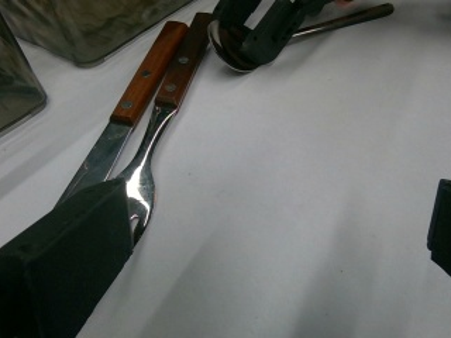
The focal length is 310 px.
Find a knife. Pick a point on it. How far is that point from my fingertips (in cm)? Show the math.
Where the fingertips would meet: pixel (278, 189), depth: about 11.4 cm
Knife: pixel (93, 172), depth: about 14.1 cm
Forward = object depth - fingertip depth = 14.1 - 11.4 = 2.7 cm
Right of the fingertips: about -8.3 cm
Down from the fingertips: about -0.6 cm
Straight-line distance = sqrt(forward^2 + right^2 + down^2) = sqrt(2.7^2 + (-8.3)^2 + (-0.6)^2) = 8.7 cm
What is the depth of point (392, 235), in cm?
14.0
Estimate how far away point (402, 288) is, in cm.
12.6
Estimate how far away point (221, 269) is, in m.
0.12
